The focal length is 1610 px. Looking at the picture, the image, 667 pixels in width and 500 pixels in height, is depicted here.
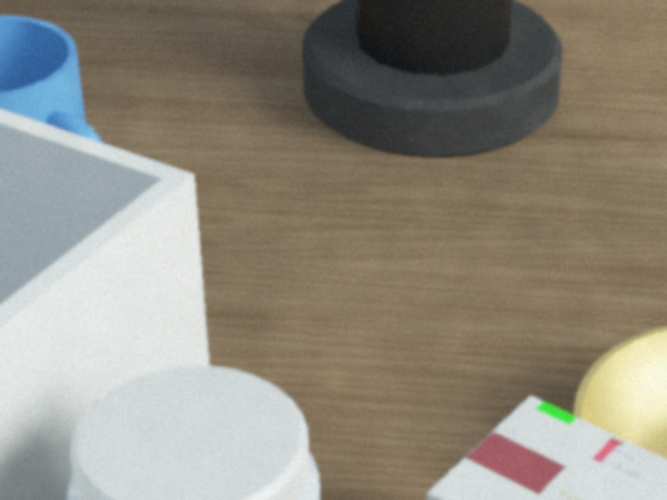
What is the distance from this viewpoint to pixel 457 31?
84.9cm

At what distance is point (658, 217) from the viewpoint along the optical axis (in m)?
0.813

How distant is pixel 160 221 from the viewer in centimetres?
52.3

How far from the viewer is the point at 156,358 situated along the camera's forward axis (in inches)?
21.47
